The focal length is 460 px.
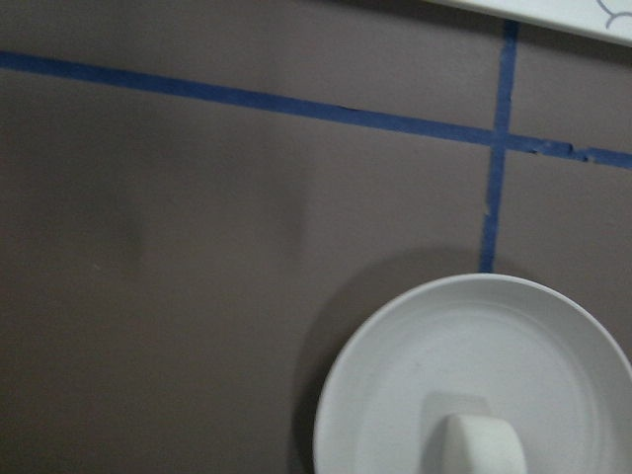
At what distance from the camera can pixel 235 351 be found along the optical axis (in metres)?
0.28

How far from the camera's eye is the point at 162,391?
27.5 centimetres

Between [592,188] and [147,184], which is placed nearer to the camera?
[147,184]

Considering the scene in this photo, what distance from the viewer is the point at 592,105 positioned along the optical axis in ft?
0.96

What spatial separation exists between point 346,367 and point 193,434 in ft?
0.34

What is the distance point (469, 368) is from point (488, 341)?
0.068 ft

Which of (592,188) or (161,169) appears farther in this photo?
(592,188)

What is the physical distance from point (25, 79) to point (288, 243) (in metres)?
0.18

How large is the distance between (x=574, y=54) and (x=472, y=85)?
7.0 cm

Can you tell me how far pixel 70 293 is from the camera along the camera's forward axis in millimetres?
271

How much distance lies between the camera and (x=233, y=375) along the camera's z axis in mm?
278

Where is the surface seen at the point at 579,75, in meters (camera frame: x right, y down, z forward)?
(0.168, -0.105, 0.293)

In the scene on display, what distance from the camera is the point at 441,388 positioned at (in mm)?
283

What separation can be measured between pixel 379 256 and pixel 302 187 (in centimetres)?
6.4

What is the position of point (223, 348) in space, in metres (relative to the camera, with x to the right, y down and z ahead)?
(-0.056, 0.065, 0.277)

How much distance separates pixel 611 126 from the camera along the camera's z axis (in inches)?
11.61

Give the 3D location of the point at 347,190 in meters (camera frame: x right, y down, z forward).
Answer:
(0.019, -0.031, 0.283)

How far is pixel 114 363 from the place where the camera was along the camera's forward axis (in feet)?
0.90

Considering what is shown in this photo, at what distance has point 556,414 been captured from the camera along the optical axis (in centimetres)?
28.8

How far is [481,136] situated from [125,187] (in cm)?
22.0
